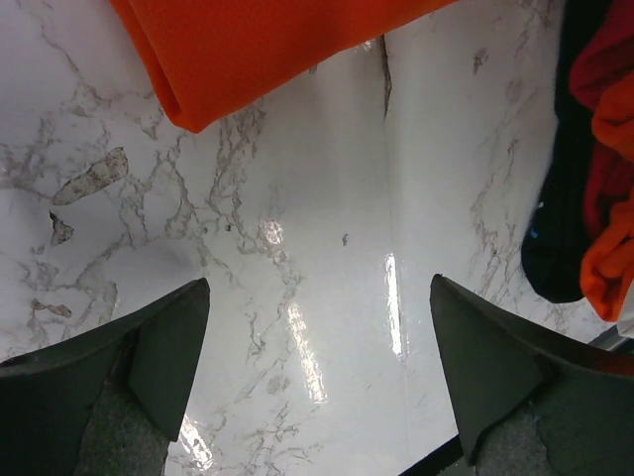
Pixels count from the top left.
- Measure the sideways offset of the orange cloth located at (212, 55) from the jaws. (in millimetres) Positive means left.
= +26
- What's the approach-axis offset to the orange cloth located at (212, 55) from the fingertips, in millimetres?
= 17
